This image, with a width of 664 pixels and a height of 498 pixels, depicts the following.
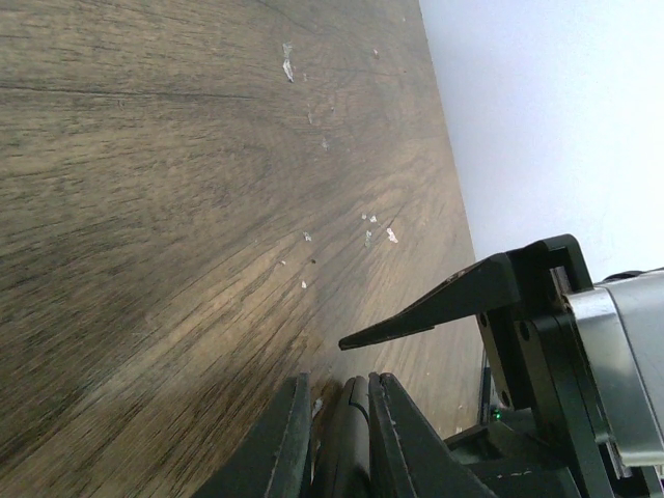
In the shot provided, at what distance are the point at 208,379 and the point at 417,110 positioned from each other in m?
0.422

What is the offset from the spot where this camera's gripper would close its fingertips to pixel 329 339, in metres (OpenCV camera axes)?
(-0.004, 0.007, 0.098)

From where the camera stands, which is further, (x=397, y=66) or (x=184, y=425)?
(x=397, y=66)

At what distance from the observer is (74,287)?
0.091 meters

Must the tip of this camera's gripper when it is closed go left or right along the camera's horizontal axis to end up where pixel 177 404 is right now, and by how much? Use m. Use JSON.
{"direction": "left", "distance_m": 0.044}

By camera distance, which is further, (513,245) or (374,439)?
(513,245)

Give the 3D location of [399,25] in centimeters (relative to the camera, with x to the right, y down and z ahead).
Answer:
(7.2, -25.5, 45.3)

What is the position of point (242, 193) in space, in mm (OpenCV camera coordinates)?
(-35, -22, 151)

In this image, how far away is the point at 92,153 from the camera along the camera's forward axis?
10.0 centimetres

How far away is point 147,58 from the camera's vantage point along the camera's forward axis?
0.121 metres

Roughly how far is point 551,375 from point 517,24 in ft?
2.084

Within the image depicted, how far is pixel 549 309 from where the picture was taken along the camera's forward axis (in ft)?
0.511

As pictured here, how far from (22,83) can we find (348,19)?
0.258 m

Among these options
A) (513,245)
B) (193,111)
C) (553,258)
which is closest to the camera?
(193,111)

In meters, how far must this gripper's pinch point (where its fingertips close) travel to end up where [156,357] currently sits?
0.050

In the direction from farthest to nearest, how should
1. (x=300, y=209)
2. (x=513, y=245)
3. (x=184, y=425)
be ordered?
(x=513, y=245)
(x=300, y=209)
(x=184, y=425)

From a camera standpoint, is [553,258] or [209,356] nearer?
[209,356]

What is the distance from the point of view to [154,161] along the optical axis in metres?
0.117

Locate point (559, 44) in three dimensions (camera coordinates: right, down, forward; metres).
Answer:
(0.334, -0.311, 0.600)

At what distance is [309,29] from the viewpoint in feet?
0.756

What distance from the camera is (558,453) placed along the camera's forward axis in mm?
150

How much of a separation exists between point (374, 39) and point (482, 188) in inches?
16.82

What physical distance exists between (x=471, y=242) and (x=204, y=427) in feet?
2.108

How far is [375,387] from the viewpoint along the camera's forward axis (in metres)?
0.082

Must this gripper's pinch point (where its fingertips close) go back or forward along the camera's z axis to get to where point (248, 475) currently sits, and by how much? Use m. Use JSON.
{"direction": "back", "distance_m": 0.041}

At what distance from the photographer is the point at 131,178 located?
10.9 cm
